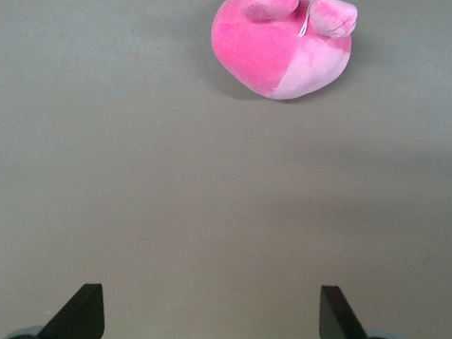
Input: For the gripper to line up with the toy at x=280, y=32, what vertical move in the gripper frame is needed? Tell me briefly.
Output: Should be 7.6 inches up.
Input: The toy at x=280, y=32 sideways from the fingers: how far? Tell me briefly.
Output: Close to 2.4 inches right.
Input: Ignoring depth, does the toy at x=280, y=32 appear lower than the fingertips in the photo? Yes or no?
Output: No.
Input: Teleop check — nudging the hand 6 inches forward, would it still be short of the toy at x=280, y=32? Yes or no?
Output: Yes.
